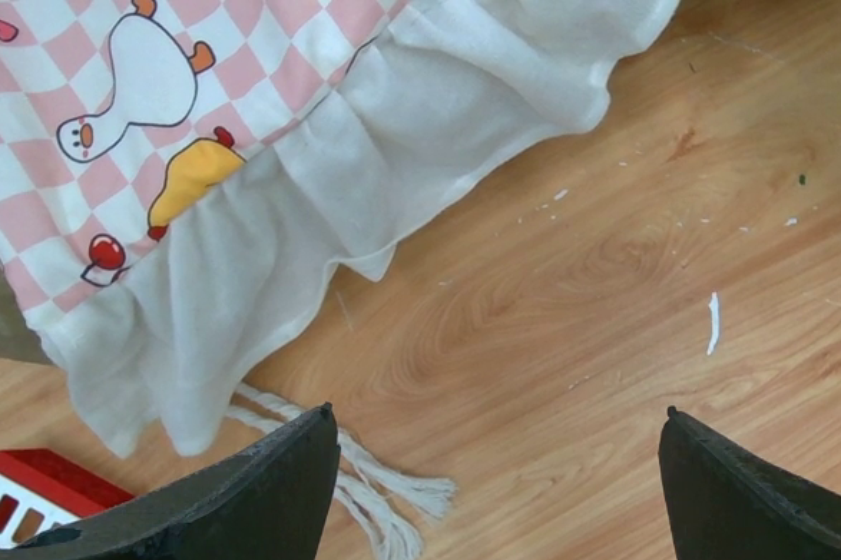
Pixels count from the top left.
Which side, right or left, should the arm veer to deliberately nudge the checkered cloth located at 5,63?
left
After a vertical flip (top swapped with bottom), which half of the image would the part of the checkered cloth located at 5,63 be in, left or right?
left
